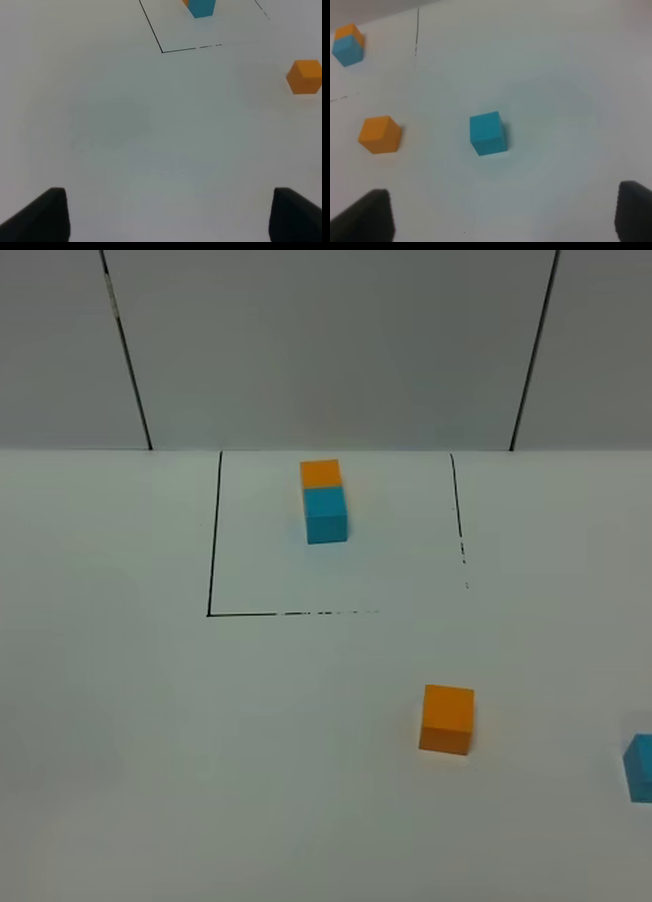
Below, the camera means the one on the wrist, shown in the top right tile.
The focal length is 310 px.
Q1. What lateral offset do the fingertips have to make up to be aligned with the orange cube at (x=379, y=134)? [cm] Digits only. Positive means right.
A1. -14.6

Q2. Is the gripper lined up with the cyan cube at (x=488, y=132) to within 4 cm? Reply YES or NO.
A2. NO

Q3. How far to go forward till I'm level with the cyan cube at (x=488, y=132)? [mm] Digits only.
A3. 233

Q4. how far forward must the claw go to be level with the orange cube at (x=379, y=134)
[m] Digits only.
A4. 0.283

